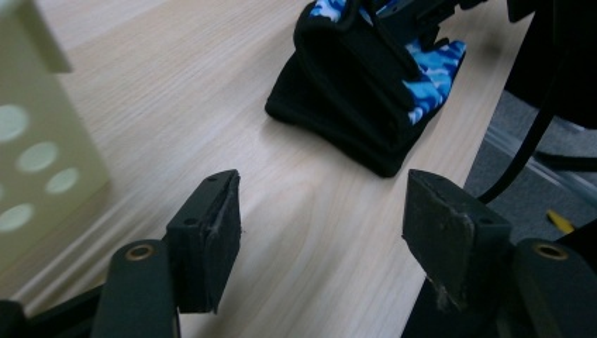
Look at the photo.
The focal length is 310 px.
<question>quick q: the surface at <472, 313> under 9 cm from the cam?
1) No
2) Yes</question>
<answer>2</answer>
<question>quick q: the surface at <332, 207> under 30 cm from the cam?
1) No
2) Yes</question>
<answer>2</answer>
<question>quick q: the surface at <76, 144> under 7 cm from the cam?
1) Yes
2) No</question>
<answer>2</answer>
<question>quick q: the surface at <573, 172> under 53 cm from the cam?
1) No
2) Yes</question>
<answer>1</answer>
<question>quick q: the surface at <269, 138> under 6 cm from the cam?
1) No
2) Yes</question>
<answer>1</answer>
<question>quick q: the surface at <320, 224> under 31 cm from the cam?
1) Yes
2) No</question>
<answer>1</answer>
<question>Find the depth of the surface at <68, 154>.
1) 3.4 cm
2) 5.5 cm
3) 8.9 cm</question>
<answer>3</answer>
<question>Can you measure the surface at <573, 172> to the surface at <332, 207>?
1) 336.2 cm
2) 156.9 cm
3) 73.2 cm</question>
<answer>2</answer>
